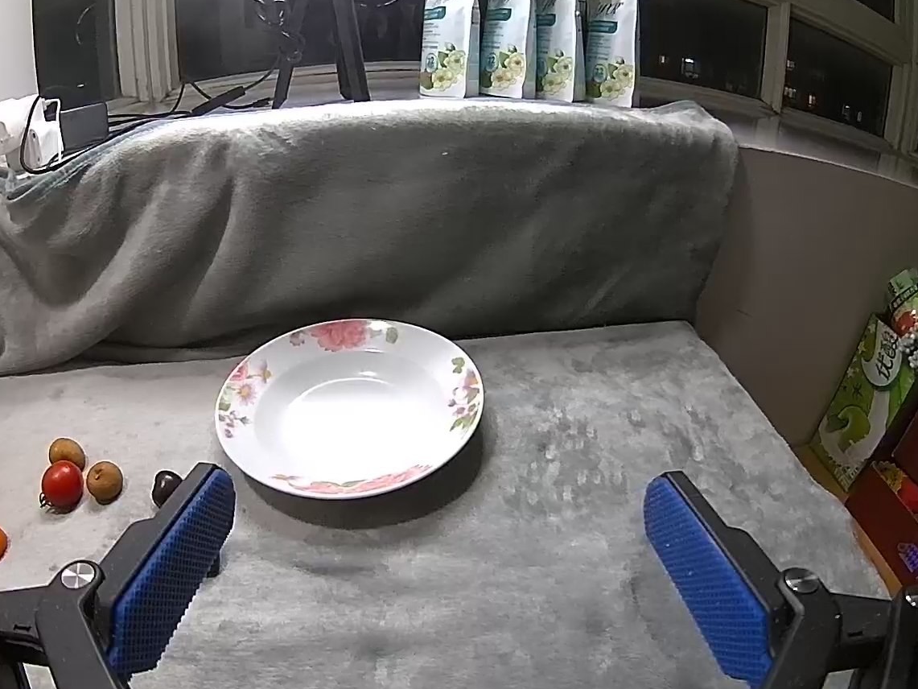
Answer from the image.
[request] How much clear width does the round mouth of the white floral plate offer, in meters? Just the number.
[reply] 0.164
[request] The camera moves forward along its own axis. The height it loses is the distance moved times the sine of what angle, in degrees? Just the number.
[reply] 34
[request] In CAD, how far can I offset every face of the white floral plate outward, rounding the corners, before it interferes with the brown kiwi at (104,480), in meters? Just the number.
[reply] 0.078
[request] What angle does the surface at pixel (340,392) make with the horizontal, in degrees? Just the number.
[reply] 8
